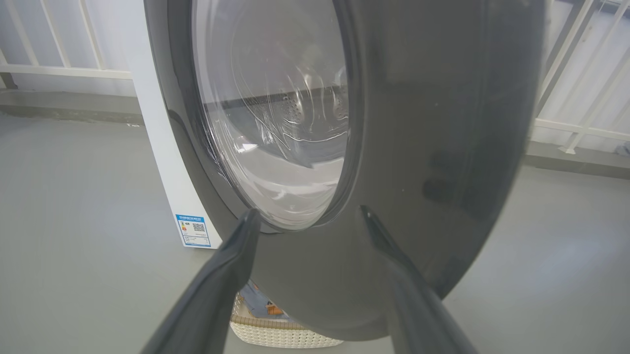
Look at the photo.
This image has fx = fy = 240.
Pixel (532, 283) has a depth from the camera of 615 mm.
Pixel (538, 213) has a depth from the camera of 894 mm.
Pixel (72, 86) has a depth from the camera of 1190 mm.
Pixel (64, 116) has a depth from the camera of 1143 mm.
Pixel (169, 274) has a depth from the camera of 547 mm.
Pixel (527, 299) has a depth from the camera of 573 mm.
